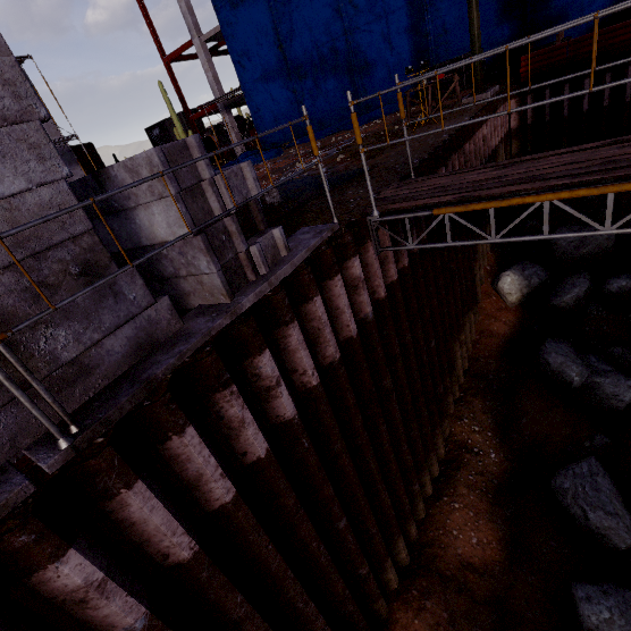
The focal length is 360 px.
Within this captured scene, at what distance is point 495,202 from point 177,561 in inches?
179

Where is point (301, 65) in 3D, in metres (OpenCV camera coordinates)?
(-0.81, -14.24, 21.30)

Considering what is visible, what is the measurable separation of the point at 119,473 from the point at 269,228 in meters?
2.97

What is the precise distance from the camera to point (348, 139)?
14.5m

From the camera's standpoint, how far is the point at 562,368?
26.8ft

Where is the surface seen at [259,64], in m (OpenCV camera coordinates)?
(-3.39, -15.14, 22.53)

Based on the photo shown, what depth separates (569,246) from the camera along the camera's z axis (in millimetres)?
10497

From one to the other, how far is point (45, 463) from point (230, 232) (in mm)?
2465

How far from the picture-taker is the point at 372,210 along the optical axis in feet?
15.8

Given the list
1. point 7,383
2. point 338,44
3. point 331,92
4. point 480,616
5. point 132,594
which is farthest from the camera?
point 331,92

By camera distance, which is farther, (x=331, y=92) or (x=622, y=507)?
(x=331, y=92)

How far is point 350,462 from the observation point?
4.84 m

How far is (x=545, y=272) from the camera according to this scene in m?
10.2

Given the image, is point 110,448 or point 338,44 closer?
point 110,448

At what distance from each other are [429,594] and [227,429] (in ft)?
18.8

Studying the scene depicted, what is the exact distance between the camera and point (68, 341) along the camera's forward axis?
8.90 ft

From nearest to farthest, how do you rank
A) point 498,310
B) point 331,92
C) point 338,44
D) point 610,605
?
point 610,605 → point 498,310 → point 338,44 → point 331,92

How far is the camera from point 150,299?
3.24 metres

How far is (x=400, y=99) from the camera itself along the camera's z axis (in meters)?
5.26

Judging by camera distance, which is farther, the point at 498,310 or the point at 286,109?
the point at 286,109

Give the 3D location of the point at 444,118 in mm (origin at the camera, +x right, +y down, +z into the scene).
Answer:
(3884, -5915, 11218)

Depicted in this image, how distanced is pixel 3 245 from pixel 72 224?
603 millimetres

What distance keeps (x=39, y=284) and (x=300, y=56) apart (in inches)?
923
